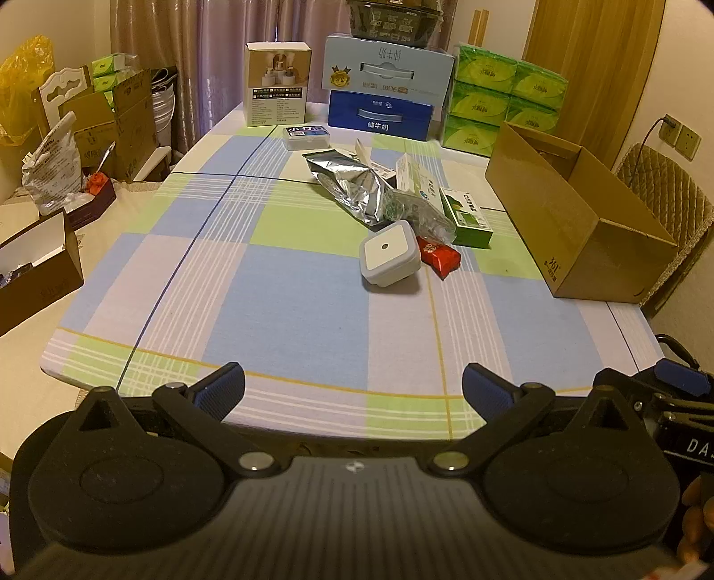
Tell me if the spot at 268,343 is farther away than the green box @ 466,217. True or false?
False
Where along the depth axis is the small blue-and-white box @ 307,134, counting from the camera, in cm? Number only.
58.8
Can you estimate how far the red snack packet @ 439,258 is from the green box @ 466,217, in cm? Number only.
10.4
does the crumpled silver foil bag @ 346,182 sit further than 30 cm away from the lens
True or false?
True
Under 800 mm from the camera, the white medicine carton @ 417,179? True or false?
True
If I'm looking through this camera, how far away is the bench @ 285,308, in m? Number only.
0.332
